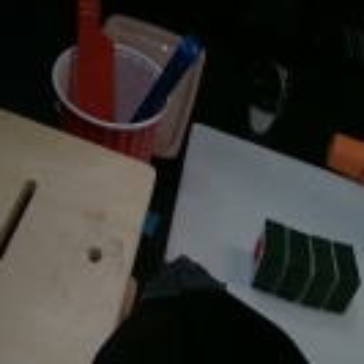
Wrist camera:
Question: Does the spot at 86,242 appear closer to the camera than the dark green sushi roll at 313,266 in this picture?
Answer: yep

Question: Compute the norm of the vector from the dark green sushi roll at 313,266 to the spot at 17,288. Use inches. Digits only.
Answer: 10.2

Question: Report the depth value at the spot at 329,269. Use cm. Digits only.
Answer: 38.1

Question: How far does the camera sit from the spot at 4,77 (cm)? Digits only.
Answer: 52.8

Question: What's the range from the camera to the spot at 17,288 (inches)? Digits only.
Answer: 8.9

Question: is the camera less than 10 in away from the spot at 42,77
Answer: nope

